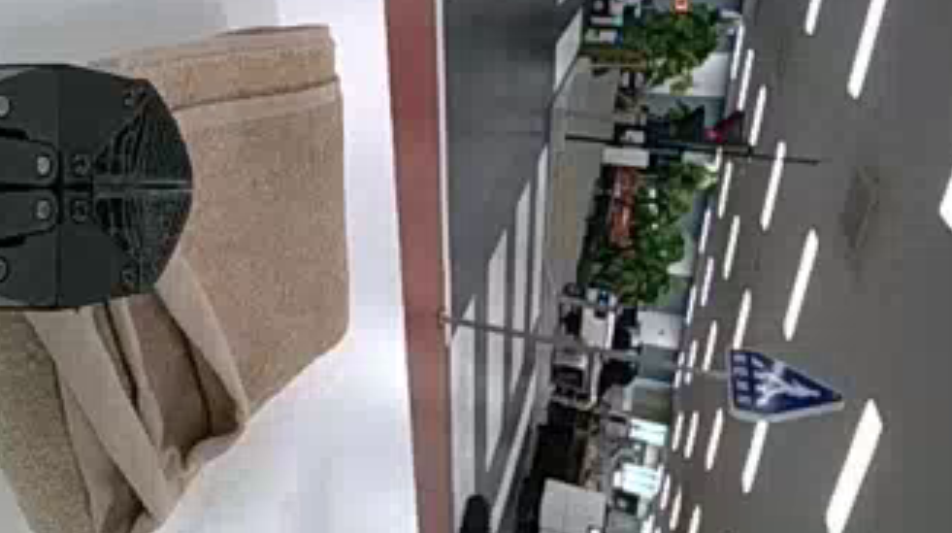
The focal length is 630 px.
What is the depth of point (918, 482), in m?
3.694
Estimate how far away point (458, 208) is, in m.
4.037
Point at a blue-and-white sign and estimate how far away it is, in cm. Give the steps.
Location: (775, 394)
Endpoints: (729, 385), (825, 385)
Size in pixels = 825 - 729 = 96 px
Physical size ≈ 44.8 cm
Depth = focal length · physical size / size in pixels = 630 · 44.8 / 96 = 294.0 cm
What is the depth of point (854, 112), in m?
5.699
